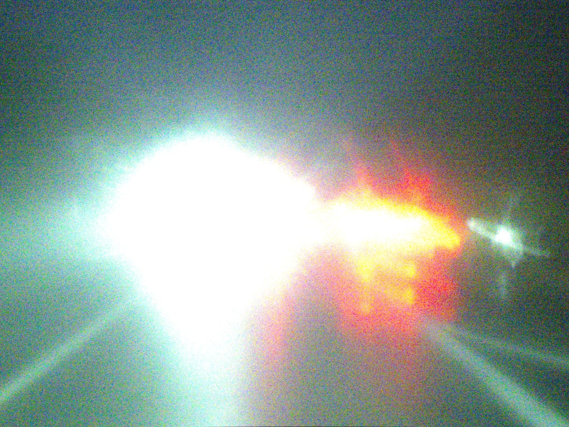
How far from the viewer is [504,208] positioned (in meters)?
32.6

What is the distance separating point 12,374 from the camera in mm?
9440

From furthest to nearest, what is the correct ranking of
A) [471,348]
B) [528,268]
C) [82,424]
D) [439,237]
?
[439,237]
[528,268]
[471,348]
[82,424]

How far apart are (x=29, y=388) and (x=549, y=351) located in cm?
521

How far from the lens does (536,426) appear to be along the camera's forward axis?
7433 mm

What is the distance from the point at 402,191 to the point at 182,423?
27683 millimetres

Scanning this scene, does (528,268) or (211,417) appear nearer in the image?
(211,417)

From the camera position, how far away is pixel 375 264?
34985 mm

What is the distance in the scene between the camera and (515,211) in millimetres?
32656

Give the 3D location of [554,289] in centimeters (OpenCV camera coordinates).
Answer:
(720, 201, 3244)

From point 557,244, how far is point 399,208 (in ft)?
15.8

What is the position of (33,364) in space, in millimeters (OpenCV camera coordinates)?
(-2061, 1228, 10027)

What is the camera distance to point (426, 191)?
3490 cm

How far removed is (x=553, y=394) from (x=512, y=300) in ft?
79.5

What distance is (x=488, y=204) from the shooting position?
107ft

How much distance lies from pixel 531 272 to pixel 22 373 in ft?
80.5

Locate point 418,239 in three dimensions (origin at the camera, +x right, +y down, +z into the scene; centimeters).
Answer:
(385, 75, 3494)

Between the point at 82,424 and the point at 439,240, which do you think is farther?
the point at 439,240

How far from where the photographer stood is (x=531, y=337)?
41.2 ft

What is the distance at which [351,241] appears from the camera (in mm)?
34959

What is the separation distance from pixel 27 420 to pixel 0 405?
28.7 inches

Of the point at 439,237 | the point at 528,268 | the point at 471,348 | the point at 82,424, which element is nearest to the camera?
the point at 82,424
